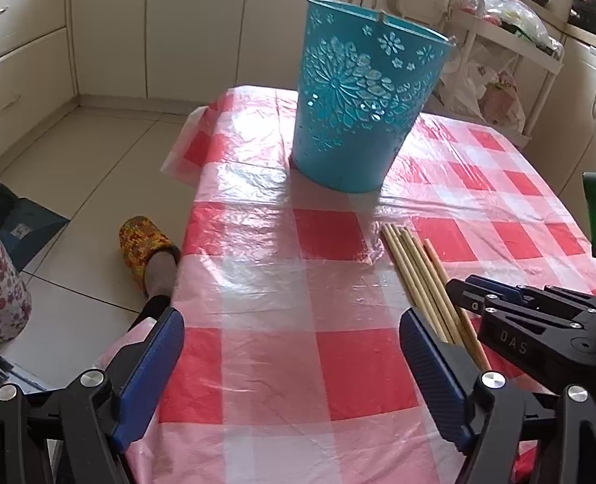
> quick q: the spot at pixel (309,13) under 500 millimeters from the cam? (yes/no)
Yes
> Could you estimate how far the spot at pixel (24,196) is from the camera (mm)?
Around 779 millimeters
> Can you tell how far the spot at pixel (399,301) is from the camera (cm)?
Around 22.7 centimeters
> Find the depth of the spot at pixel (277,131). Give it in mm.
Around 363 millimeters
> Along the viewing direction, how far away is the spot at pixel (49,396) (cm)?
Around 6.5 centimeters
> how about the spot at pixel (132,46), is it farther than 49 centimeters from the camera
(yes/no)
Yes
